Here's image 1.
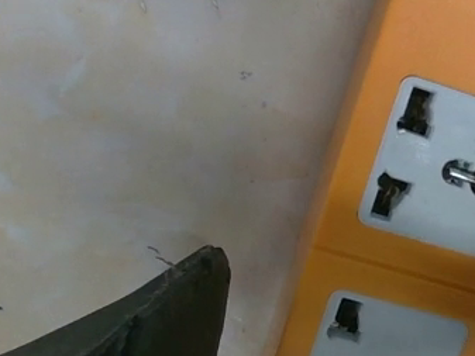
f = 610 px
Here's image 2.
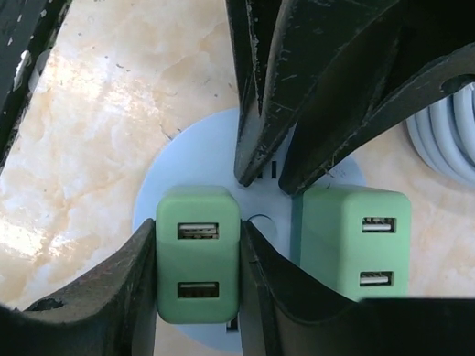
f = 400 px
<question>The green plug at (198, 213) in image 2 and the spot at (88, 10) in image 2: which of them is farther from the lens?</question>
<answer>the spot at (88, 10) in image 2</answer>
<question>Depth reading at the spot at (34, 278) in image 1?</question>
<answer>176 mm</answer>
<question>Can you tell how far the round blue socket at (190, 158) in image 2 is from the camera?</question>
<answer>173 mm</answer>
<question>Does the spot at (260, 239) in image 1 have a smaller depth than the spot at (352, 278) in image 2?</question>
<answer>nope</answer>
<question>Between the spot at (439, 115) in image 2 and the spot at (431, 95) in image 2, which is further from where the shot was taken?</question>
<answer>the spot at (439, 115) in image 2</answer>
